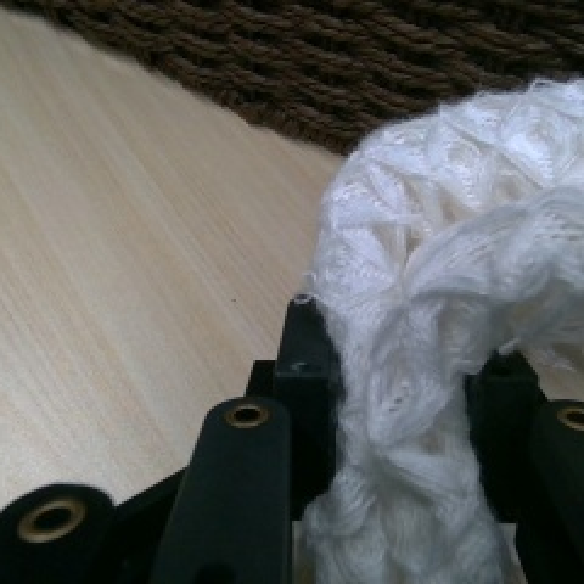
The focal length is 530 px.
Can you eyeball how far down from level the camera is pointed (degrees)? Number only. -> 59
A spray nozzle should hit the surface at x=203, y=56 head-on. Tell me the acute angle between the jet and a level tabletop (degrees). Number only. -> 2
